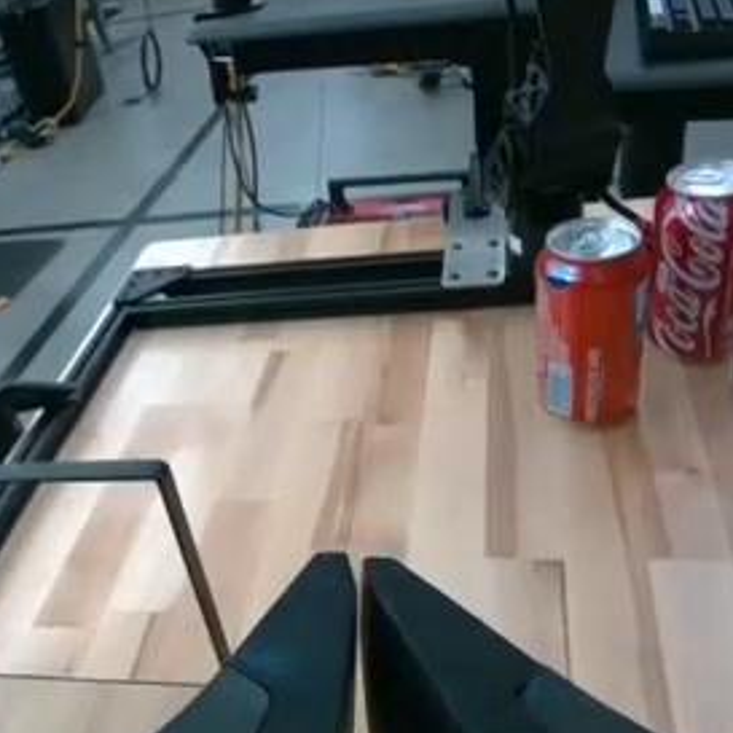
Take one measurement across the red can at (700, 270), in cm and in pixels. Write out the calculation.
Actual span ≈ 13.0 cm
Edges: (685, 361), (718, 162)
Span in pixels = √((718 - 685)² + (361 - 162)²) = 202 px
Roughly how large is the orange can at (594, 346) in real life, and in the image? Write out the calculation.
Actual span ≈ 12.7 cm
Edges: (594, 218), (594, 422)
Span in pixels = 422 - 218 = 204 px
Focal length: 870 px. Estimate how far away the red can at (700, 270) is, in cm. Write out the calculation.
Distance = focal length · actual span / span in pixels = 870 · 13.0 / 202 = 56.0 cm
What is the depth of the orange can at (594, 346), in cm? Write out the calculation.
Distance = focal length · actual span / span in pixels = 870 · 12.7 / 204 = 54.2 cm
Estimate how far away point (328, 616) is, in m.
0.09
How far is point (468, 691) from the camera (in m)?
0.07
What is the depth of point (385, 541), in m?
0.52
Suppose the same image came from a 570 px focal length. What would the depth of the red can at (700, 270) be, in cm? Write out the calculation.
Distance = focal length · actual span / span in pixels = 570 · 13.0 / 202 = 36.7 cm
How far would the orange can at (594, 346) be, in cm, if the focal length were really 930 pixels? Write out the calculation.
Distance = focal length · actual span / span in pixels = 930 · 12.7 / 204 = 57.9 cm
